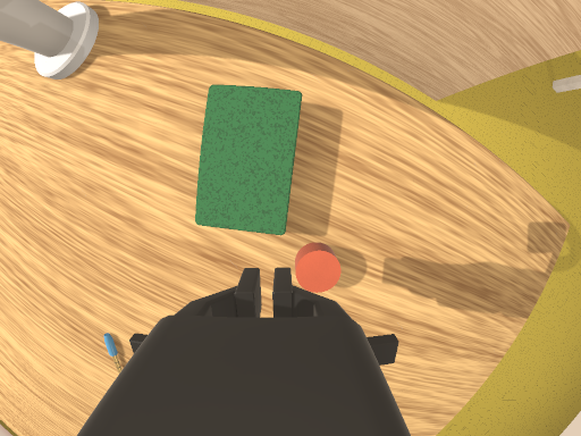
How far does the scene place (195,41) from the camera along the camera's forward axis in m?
0.197

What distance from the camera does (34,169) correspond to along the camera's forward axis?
0.214 metres

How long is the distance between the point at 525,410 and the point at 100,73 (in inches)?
111.69

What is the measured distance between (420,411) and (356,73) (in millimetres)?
410

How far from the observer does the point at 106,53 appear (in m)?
0.195

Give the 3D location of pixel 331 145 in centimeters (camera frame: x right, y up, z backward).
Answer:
(3.4, 5.9, -21.6)

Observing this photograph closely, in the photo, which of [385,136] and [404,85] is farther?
[404,85]

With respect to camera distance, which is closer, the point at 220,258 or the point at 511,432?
the point at 220,258

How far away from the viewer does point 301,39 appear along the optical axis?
2.582ft

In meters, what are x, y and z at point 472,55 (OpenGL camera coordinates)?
(0.436, 0.390, -0.473)

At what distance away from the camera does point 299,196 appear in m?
0.224

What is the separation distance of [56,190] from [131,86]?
0.462 ft

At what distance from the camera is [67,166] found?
215 millimetres

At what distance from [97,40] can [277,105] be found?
0.714 feet

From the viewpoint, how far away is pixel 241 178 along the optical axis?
19.1 cm

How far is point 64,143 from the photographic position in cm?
21.1

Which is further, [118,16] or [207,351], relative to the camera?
[118,16]
